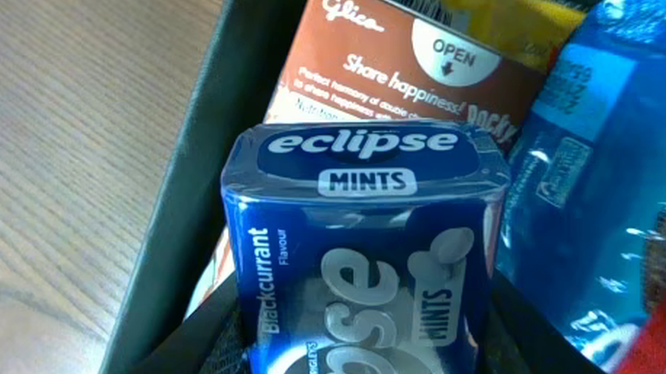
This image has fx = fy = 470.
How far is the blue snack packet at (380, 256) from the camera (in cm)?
6.9
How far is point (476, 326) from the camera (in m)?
0.073
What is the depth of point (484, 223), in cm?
6.6
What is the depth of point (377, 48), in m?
0.115
